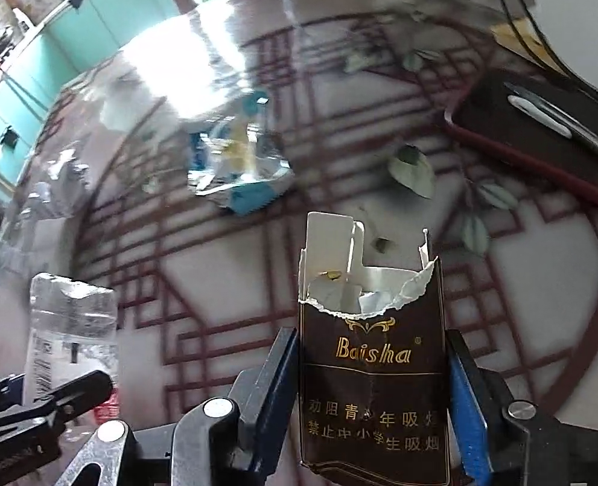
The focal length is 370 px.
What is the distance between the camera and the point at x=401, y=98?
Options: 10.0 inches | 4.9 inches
10.0 inches

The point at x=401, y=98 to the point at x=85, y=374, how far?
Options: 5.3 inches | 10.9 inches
10.9 inches

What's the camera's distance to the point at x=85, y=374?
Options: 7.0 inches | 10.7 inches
7.0 inches

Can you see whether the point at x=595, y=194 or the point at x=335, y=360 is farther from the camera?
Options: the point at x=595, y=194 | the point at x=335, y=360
the point at x=595, y=194

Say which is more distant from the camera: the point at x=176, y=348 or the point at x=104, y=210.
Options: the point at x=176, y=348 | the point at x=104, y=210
the point at x=104, y=210

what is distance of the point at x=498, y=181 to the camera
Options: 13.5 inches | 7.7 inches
7.7 inches

